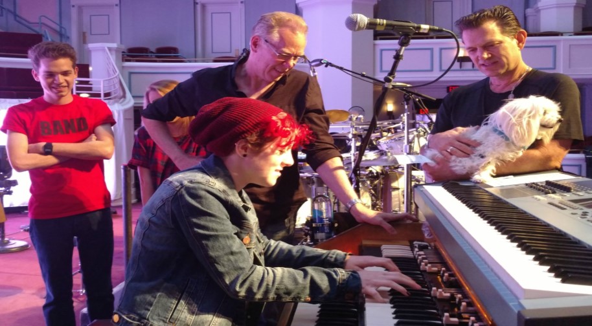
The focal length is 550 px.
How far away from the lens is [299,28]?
2.33m

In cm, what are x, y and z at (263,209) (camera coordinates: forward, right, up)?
(232, -14, -20)

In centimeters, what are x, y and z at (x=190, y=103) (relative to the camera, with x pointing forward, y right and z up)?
(253, -49, 27)

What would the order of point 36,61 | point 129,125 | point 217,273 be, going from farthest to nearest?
1. point 129,125
2. point 36,61
3. point 217,273

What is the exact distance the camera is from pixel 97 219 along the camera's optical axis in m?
3.12

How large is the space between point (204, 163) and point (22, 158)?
1.81 meters

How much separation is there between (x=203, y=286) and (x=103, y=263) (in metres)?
1.87

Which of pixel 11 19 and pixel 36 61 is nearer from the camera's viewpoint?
pixel 36 61

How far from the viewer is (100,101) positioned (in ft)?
11.0

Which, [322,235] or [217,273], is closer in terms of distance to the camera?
[217,273]

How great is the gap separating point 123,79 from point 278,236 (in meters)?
10.9

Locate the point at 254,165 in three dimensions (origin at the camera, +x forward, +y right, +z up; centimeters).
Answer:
(157, -12, -1)

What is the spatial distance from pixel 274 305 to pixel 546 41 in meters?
12.3

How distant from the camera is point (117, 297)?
13.2 feet

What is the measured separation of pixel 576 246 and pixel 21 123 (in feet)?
9.63

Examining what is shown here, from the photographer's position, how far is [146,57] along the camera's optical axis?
49.1 ft

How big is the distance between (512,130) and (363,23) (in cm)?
79

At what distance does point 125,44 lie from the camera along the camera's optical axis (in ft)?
51.6

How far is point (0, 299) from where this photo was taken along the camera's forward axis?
187 inches

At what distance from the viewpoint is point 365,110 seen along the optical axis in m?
12.4

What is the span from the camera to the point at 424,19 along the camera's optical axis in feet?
50.3

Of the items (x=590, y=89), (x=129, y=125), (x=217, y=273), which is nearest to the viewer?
(x=217, y=273)

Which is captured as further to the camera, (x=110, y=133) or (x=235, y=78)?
(x=110, y=133)
